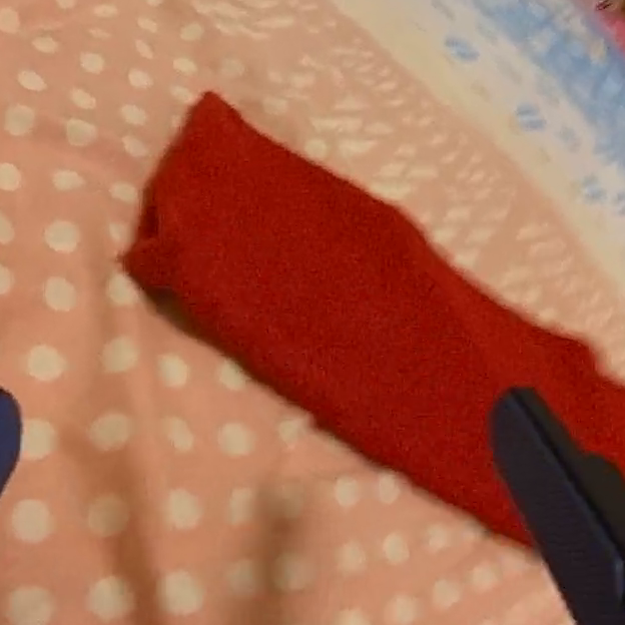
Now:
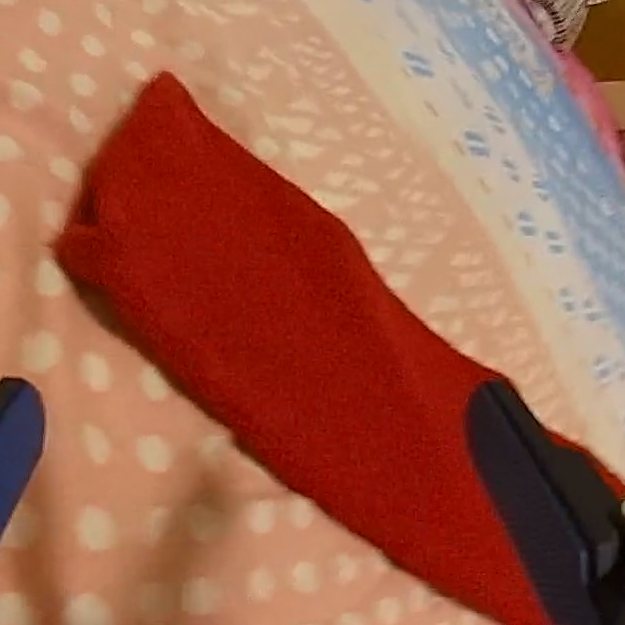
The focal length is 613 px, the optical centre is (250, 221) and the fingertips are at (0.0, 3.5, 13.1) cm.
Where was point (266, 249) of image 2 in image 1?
[326, 242]
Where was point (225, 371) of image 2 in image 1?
[299, 358]
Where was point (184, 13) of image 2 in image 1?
[222, 35]
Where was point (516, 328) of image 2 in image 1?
[593, 291]
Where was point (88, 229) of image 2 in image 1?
[151, 243]
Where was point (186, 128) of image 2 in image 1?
[235, 141]
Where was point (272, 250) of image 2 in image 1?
[333, 242]
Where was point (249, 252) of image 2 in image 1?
[310, 247]
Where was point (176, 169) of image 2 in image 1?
[229, 179]
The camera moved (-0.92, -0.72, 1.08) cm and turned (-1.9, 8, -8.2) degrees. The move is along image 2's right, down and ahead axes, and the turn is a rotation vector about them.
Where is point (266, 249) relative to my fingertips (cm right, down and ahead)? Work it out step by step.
In image 1: (326, 242)
Lens distortion: small
Without the rotation = (326, 242) rotated by (1.9, -8, 8.2) degrees = (238, 226)
Disparity in x = 238 - 266 = -28 px
Pixels from centre = 238 - 250 = -12 px
Depth = (focal length × move right - pixels from centre × move ahead) / disparity = (613 × (-0.92) - (-12) × 1.08) / (-28) = (-563.96 - (-12.96)) / (-28) = -551 / (-28) = 19.7 cm
Right of the camera = (x - centre x) × depth / focal length = (266 - 250) × 19.7 / 613 = 0.5 cm
Down from the camera = (y - centre y) × depth / focal length = (249 - 221) × 19.7 / 613 = 0.9 cm
From the fingertips = (right, down, depth) - fingertips = (0.5, 0.9, 19.7) - (0.0, 3.5, 13.1) = (0.5, -2.6, 6.6) cm
Between the fingers? no
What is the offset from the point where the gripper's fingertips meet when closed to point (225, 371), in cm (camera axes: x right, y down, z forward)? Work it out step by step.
In image 1: (299, 358)
Lens distortion: small
Without the rotation = (299, 358) rotated by (1.9, -8, 8.2) degrees = (195, 336)
Disparity in y = 336 - 371 = -35 px
Pixels from centre = 336 - 221 = 115 px
Depth = (focal length × move down - pixels from centre × move ahead) / disparity = (613 × (-0.72) - 115 × 1.08) / (-35) = (-441.36 - 124.2) / (-35) = -565.56 / (-35) = 16.2 cm
Right of the camera = (x - centre x) × depth / focal length = (225 - 250) × 16.2 / 613 = -0.7 cm
Down from the camera = (y - centre y) × depth / focal length = (371 - 221) × 16.2 / 613 = 4.0 cm
From the fingertips = (right, down, depth) - fingertips = (-0.7, 4.0, 16.2) - (0.0, 3.5, 13.1) = (-0.7, 0.5, 3.1) cm
Between the fingers? no
